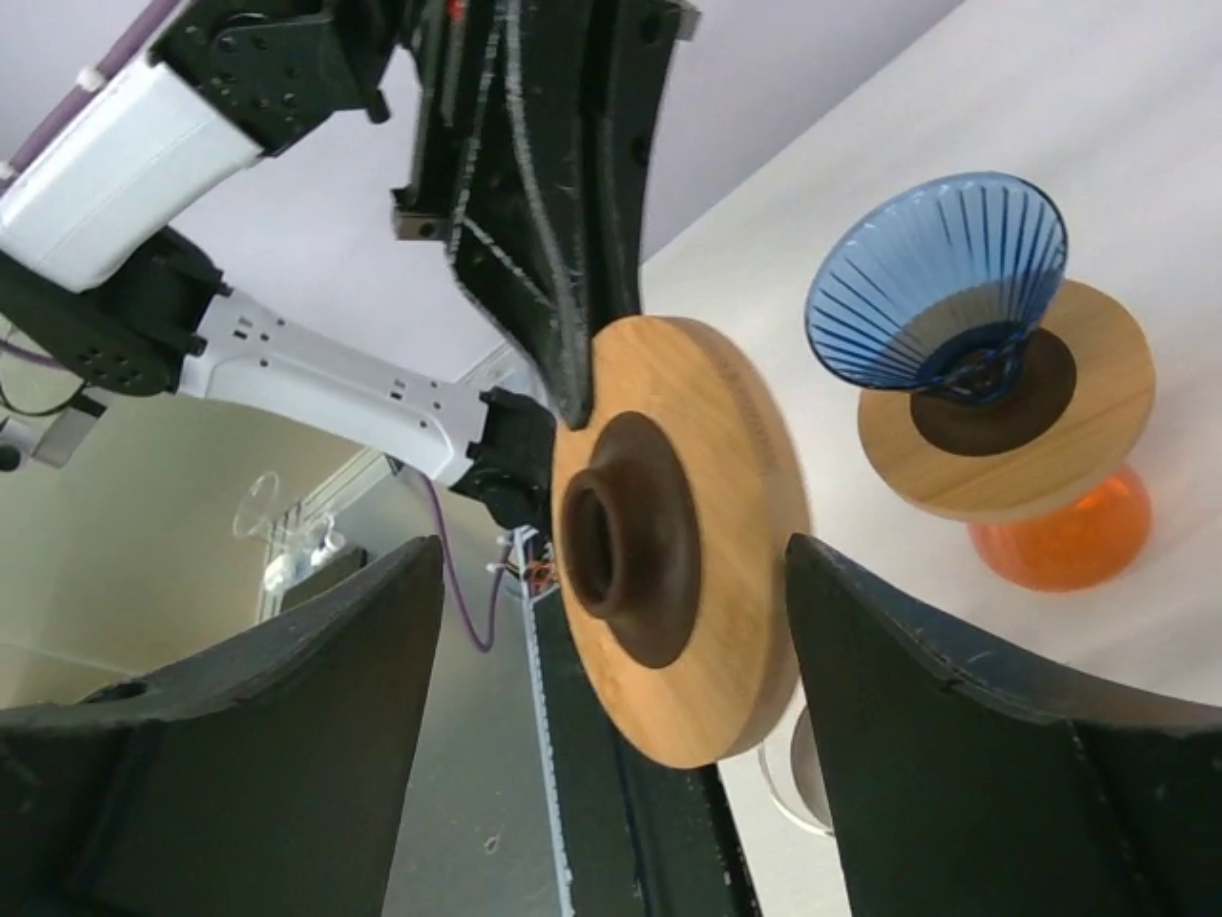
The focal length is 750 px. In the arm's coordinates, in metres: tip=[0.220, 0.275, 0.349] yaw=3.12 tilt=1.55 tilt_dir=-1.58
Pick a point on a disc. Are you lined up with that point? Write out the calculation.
Disc: at (716, 574)
Where the gripper would land if it went straight down: (681, 594)
Offset right in the image ≈ 0.011 m
Offset up in the image ≈ 0.000 m
Image right, in the arm's axes = (cos(yaw), sin(yaw)) = (cos(3.12), sin(3.12)) = (-1.000, 0.022)
Image up, in the arm's axes = (-sin(yaw), cos(yaw)) = (-0.022, -1.000)
Move = offset right × image right + offset up × image up = 0.011 × (-1.000, 0.022) + 0.000 × (-0.022, -1.000) = (-0.011, 0.000) m
Goal = tip + move = (0.220, 0.275) + (-0.011, 0.000) = (0.209, 0.275) m
Length of the move = √((-0.011)² + 0.000²) = 0.011 m
Lined up (within 0.02 m)? 0.011 < 0.02, so yes
